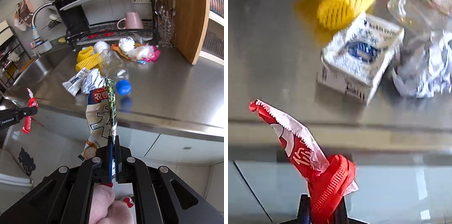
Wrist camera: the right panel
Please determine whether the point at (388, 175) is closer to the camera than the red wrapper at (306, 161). No.
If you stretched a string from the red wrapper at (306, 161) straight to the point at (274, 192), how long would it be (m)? 0.323m.
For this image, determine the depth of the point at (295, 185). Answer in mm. 362mm.
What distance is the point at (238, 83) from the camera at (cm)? 20.8cm.
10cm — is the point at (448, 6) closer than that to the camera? No.
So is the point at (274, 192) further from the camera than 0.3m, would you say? Yes.
